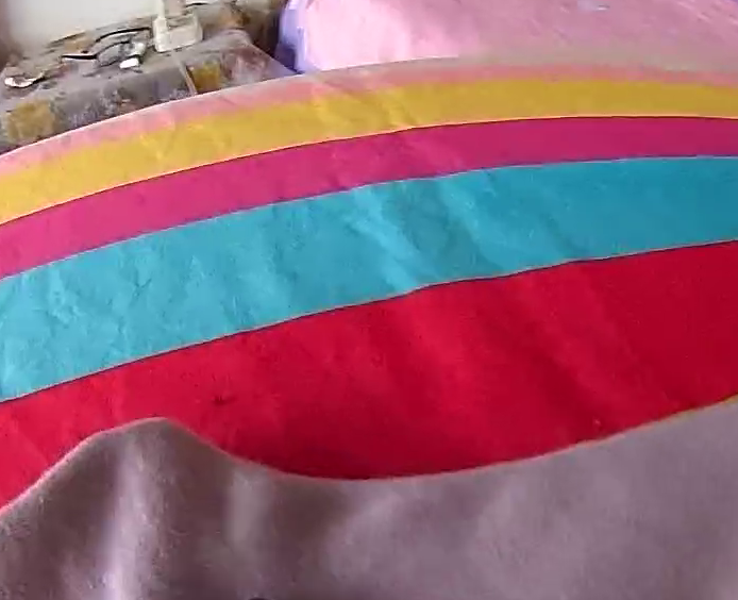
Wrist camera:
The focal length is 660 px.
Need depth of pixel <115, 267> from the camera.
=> 21.7cm
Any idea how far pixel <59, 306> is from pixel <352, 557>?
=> 14.0cm
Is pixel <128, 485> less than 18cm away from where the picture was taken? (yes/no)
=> Yes
